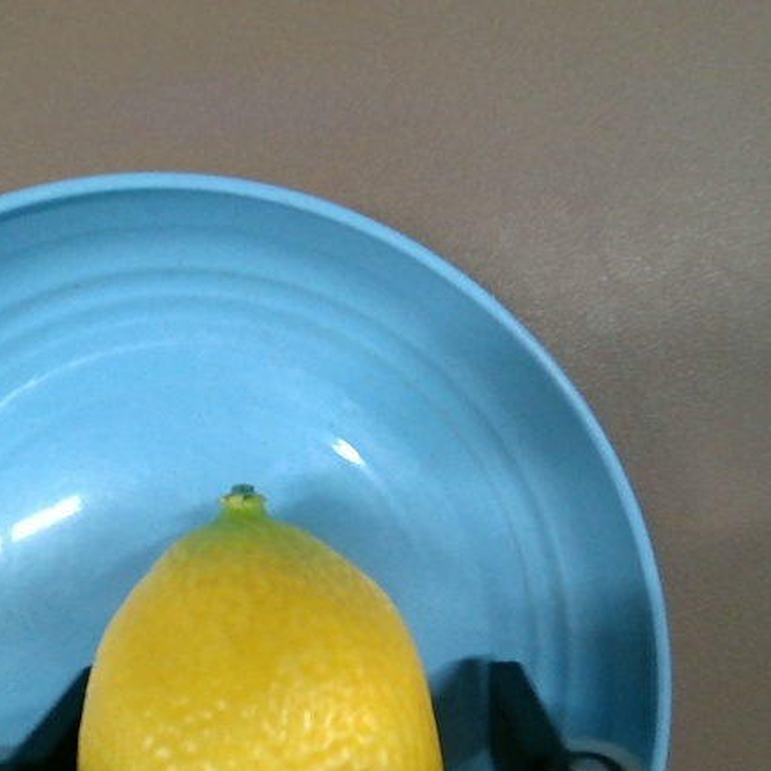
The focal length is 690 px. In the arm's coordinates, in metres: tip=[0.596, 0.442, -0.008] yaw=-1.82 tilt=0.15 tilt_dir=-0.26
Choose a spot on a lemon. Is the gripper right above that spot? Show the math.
Lemon: at (257, 716)
Spot straight below the gripper: (305, 677)
Error right in the picture ~ -0.003 m
Error up in the picture ~ 0.017 m, after correcting for the viewing angle (in raw pixels, the point is below the landing spot)
Picture right, in the arm's axes = (cos(yaw), sin(yaw)) = (cos(-1.82), sin(-1.82)) = (-0.247, -0.969)
Picture up, in the arm's axes = (-sin(yaw), cos(yaw)) = (0.969, -0.247)
Move = error right * picture right + error up * picture up = -0.003 * (-0.247, -0.969) + 0.017 * (0.969, -0.247) = (0.017, -0.001) m
Goal = tip + move = (0.596, 0.442) + (0.017, -0.001) = (0.613, 0.441) m
Distance to move = sqrt(0.017**2 + (-0.001)**2) = 0.017 m
Lined up (within 0.02 m)? 0.017 < 0.02, so yes
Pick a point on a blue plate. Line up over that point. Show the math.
Blue plate: at (23, 394)
Spot straight below the gripper: (305, 677)
Error right in the picture ~ -0.058 m
Error up in the picture ~ 0.067 m
Picture right, in the arm's axes = (cos(yaw), sin(yaw)) = (cos(-1.82), sin(-1.82)) = (-0.247, -0.969)
Picture up, in the arm's axes = (-sin(yaw), cos(yaw)) = (0.969, -0.247)
Move = error right * picture right + error up * picture up = -0.058 * (-0.247, -0.969) + 0.067 * (0.969, -0.247) = (0.079, 0.040) m
Goal = tip + move = (0.596, 0.442) + (0.079, 0.040) = (0.675, 0.482) m
Distance to move = sqrt(0.079**2 + 0.040**2) = 0.089 m
Lined up to begin with (within 0.02 m)? 0.089 >= 0.02, so no
